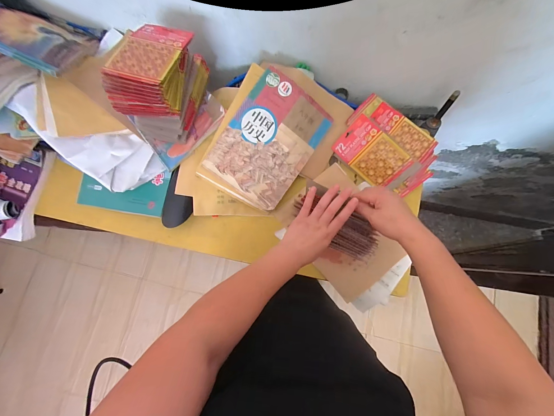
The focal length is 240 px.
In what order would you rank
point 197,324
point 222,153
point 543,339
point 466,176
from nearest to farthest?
1. point 197,324
2. point 222,153
3. point 466,176
4. point 543,339

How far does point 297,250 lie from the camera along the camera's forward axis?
400mm

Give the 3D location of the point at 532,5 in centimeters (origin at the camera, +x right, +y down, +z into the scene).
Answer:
(37.8, -29.8, 35.2)

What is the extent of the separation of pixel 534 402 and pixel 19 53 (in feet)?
3.09

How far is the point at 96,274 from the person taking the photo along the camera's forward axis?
1.38 m

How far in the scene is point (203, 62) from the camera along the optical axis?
52.2 cm

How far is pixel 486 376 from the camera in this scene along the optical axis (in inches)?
9.95

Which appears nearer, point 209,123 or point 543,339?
point 209,123

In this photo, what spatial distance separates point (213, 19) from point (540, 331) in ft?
6.09

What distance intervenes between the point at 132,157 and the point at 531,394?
721 mm

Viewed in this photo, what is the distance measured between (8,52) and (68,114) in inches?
5.15

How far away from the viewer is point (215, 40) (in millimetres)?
538

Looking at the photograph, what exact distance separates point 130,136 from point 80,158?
11.4cm

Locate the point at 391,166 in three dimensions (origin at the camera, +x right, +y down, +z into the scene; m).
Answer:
(0.252, -0.091, 0.524)

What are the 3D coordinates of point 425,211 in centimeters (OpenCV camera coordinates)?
(82.5, 2.0, 132.2)

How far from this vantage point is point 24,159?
1.851 feet

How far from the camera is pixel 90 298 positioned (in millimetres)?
1343

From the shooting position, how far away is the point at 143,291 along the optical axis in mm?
1312

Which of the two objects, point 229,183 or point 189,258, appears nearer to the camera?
point 229,183

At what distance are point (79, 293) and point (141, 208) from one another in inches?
47.36

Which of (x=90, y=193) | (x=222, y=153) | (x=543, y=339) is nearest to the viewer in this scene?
(x=222, y=153)

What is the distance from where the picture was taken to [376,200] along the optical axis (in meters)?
0.38
